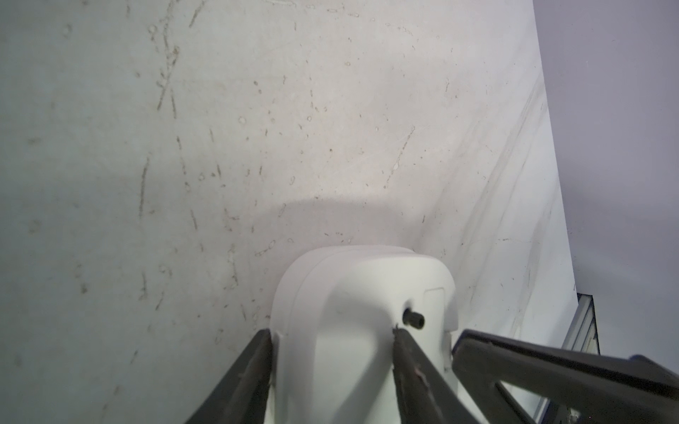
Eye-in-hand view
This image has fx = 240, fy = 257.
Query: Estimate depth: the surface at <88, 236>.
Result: 7.7 centimetres
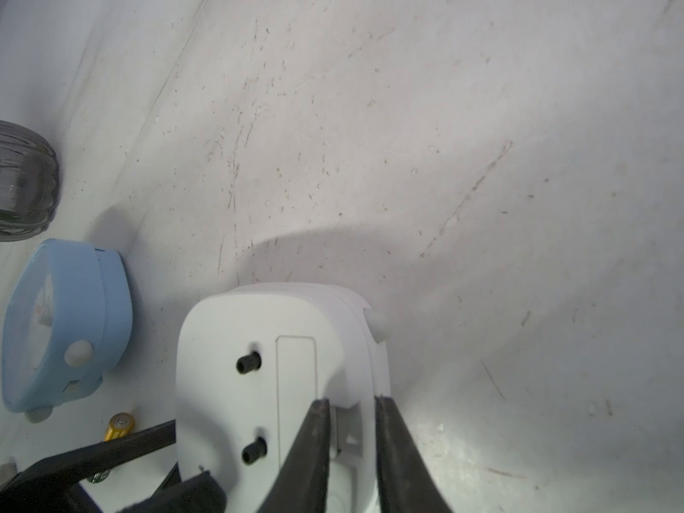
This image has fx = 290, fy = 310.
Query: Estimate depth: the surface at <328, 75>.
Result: 14.7 centimetres
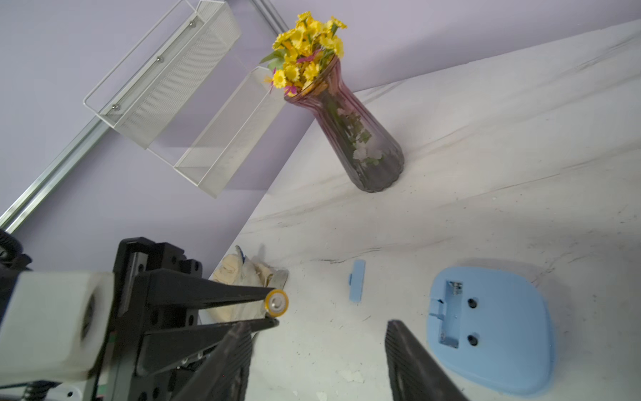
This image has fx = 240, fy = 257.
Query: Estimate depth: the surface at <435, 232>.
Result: 32.9 centimetres
